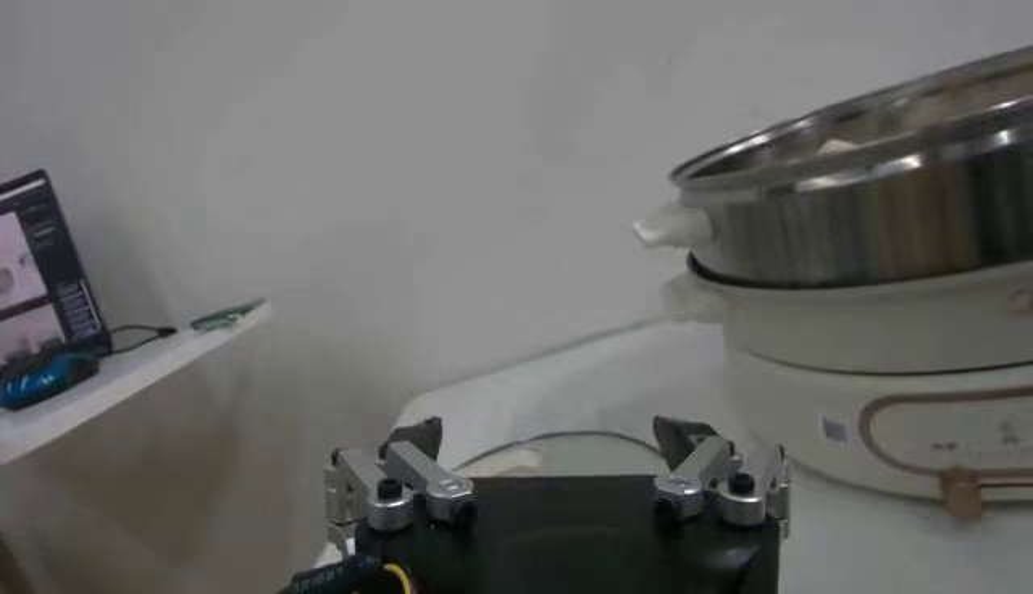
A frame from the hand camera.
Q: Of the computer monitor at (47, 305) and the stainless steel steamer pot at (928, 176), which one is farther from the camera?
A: computer monitor
